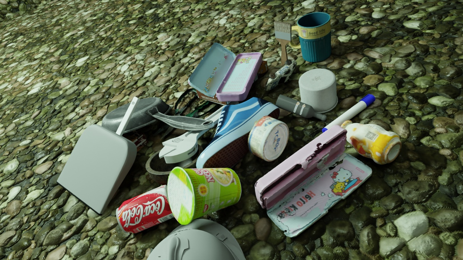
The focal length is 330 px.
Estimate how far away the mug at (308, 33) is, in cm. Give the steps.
Endpoints: (311, 12), (311, 62)
Real size ≈ 13.4 cm
Apparent size = 62 − 12 = 50 px
Distance = focal length × real size / apparent size = 330 × 13.4 / 50 = 88.4 cm
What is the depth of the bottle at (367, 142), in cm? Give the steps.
Endpoints: (340, 126), (399, 152)
Real size ≈ 12.0 cm
Apparent size = √((399 − 340)² + (152 − 126)²) = 64 px
Distance = focal length × real size / apparent size = 330 × 12.0 / 64 = 61.9 cm
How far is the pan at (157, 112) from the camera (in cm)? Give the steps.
Endpoints: (101, 125), (213, 121)
Real size ≈ 27.3 cm
Apparent size = √((213 − 101)² + (125 − 121)²) = 112 px
Distance = focal length × real size / apparent size = 330 × 27.3 / 112 = 80.4 cm
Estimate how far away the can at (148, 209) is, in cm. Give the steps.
Endpoints: (117, 222), (168, 201)
Real size ≈ 10.3 cm
Apparent size = √((168 − 117)² + (222 − 201)²) = 55 px
Distance = focal length × real size / apparent size = 330 × 10.3 / 55 = 61.8 cm
